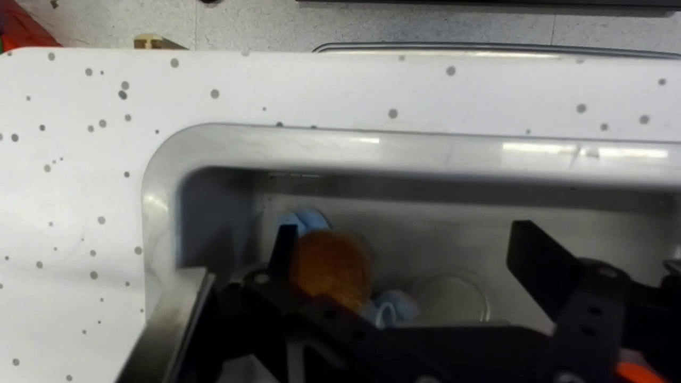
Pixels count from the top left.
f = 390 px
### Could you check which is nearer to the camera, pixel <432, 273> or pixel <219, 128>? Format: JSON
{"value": "pixel <219, 128>"}

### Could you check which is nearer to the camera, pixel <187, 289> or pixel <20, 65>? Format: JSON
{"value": "pixel <187, 289>"}

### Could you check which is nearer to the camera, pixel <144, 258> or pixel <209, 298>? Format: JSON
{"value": "pixel <209, 298>"}

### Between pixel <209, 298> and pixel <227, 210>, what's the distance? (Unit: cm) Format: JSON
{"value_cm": 8}

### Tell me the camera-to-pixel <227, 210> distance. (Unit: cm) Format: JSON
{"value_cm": 18}

